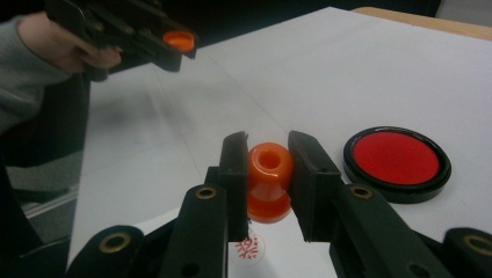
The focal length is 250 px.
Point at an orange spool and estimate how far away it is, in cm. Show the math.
Pixel: (270, 158)
Endpoints: (269, 223), (271, 143)
Size in pixels = √((271 − 269)² + (223 − 143)²) = 80 px
Physical size ≈ 3.1 cm
Distance from the camera = focal length × physical size / size in pixels = 250 × 3.1 / 80 = 9.7 cm
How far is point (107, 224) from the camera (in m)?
0.196
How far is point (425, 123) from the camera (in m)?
0.221
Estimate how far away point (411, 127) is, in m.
0.220
